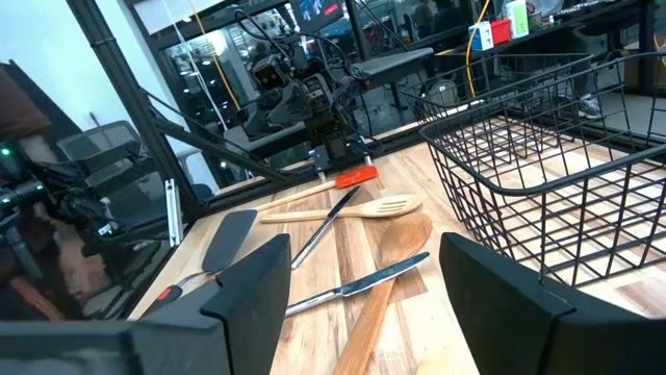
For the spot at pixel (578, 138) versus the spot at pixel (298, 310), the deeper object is the spot at pixel (578, 138).
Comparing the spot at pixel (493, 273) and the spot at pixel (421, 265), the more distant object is the spot at pixel (421, 265).
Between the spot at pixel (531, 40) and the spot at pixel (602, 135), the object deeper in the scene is the spot at pixel (531, 40).
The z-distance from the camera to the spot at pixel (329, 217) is 52.0 centimeters.
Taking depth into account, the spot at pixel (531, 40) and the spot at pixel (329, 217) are 296.4 centimeters apart.
